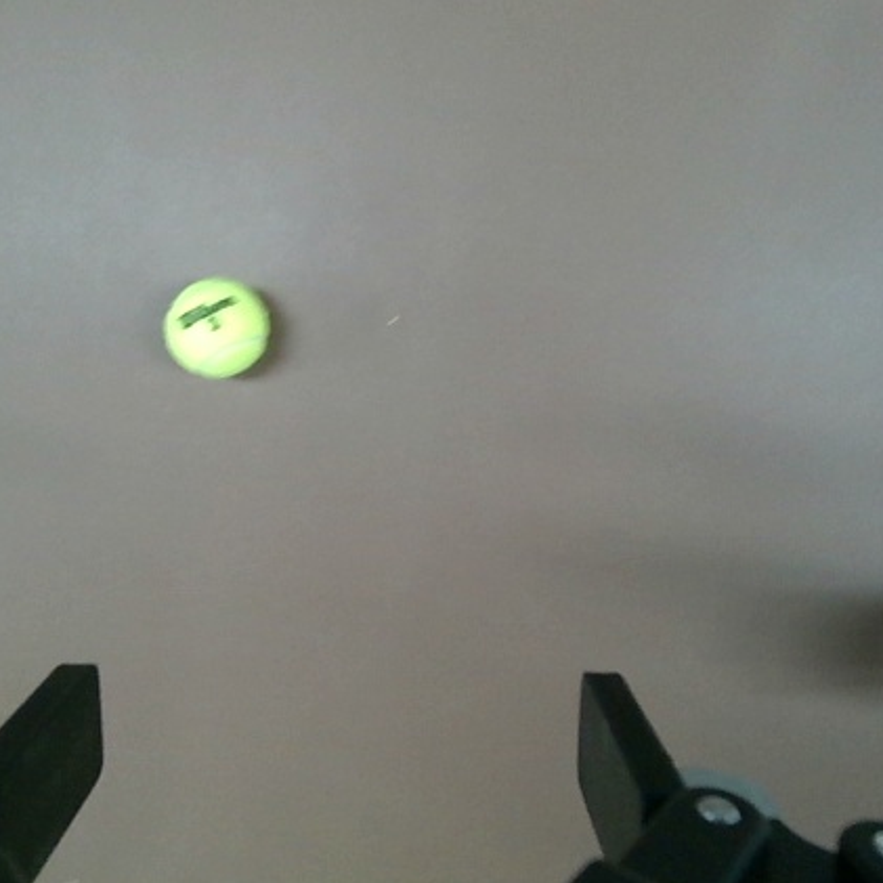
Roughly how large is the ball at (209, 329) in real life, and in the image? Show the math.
True span: about 7.2 cm
Endpoints: (162, 329), (269, 329)
Span in pixels = 269 - 162 = 107 px
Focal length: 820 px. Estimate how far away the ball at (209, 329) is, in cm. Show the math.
Depth = focal length * true span / span in pixels = 820 * 7.2 / 107 = 55.2 cm
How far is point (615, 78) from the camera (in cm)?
56.4
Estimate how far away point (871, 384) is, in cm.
57.8
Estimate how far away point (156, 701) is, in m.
0.634
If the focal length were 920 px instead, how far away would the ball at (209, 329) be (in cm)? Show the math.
Depth = focal length * true span / span in pixels = 920 * 7.2 / 107 = 61.9 cm
